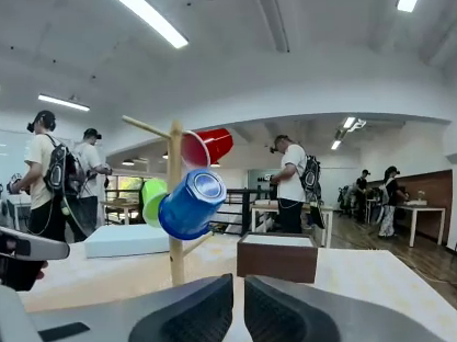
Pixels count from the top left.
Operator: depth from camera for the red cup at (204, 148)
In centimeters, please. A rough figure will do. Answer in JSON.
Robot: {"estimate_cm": 27}
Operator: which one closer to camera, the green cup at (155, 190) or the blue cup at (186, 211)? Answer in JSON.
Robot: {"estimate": "blue cup"}
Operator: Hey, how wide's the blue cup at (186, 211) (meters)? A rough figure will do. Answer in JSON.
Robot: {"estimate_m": 0.05}
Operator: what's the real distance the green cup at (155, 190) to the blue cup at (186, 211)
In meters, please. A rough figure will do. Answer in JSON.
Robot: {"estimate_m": 0.12}
